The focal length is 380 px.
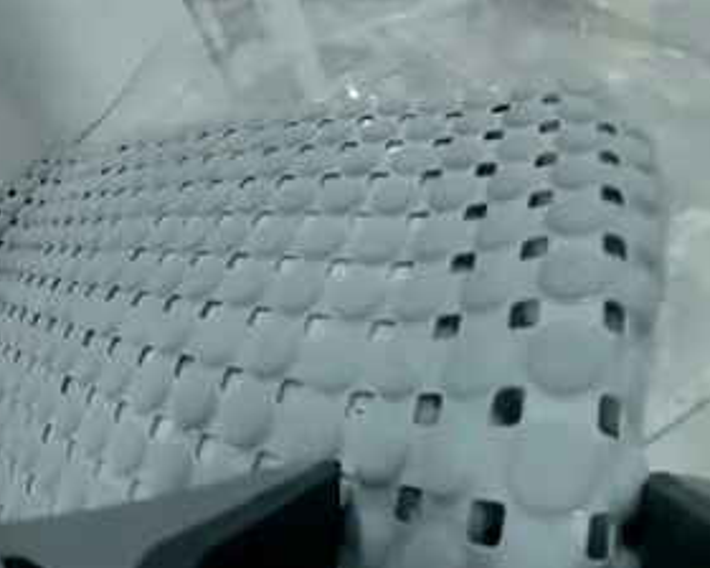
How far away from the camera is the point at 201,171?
10.33 inches

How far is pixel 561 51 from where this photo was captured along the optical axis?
22.1cm

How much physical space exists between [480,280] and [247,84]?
0.330 metres

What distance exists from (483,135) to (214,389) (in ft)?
0.427

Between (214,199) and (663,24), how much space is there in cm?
36.6

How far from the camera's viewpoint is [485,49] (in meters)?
0.249

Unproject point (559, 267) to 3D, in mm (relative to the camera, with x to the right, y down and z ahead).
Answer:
(54, -5, 92)

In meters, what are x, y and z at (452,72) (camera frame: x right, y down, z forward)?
(0.060, -0.149, 0.241)

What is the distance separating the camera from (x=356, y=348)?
0.113 meters

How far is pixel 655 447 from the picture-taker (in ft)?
0.275

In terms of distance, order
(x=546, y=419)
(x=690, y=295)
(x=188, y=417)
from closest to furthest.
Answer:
(x=546, y=419)
(x=690, y=295)
(x=188, y=417)

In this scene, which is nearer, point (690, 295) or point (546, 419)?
point (546, 419)

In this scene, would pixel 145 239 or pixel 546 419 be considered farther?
pixel 145 239

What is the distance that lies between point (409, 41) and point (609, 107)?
9.19 inches

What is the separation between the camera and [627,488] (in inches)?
2.49

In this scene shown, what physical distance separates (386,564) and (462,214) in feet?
0.334

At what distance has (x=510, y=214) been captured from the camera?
109mm

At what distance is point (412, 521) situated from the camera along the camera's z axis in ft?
0.274

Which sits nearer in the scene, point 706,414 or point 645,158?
point 706,414

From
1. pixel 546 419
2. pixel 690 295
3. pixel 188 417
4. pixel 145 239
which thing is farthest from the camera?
pixel 145 239

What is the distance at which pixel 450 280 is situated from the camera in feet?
0.356

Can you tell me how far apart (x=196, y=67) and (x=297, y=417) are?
48.7 centimetres

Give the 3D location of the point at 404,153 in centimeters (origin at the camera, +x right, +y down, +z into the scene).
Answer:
(1.7, -5.0, 14.3)
